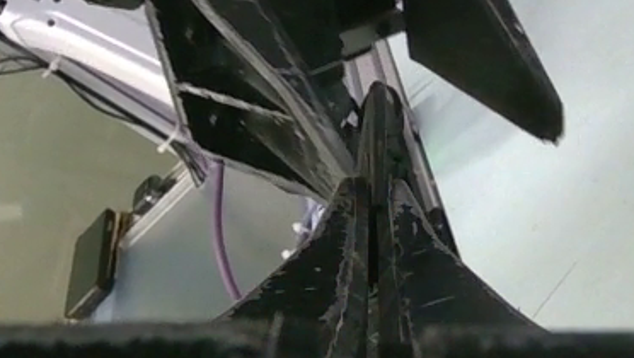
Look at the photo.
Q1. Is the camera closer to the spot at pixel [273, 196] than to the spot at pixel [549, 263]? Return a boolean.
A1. False

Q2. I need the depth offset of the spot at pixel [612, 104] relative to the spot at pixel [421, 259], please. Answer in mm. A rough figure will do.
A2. 378

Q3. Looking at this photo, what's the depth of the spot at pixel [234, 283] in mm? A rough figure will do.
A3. 712

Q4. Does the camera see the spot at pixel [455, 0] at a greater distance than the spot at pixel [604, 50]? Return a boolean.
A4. False

